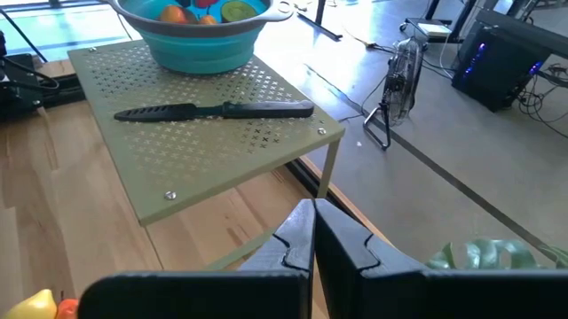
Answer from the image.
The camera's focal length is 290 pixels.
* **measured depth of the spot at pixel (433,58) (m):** 2.98
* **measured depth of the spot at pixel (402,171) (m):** 1.74
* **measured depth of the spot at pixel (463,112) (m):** 2.33
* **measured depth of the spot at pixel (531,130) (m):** 2.25
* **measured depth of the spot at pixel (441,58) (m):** 3.00
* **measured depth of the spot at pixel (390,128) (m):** 2.05
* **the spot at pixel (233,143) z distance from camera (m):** 0.30
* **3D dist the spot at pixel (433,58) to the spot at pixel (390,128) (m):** 1.48
